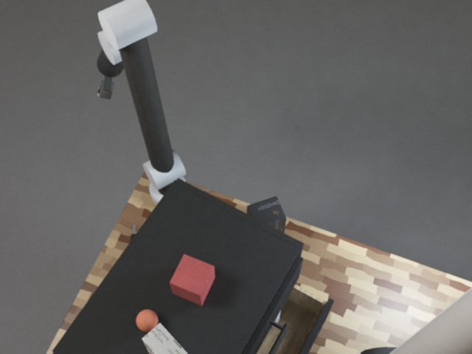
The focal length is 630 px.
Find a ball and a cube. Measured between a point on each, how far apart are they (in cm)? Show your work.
Ball: at (147, 320), depth ≈ 111.6 cm
Cube: at (192, 279), depth ≈ 112.9 cm
Difference across the image ≈ 10.6 cm
Depth difference = 112.9 − 111.6 = 1.3 cm
Distance = √(difference across the image² + depth difference²) = √(10.6² + 1.3²) = 10.7 cm
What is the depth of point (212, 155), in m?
2.540
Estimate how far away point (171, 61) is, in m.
2.774
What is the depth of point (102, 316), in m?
1.159
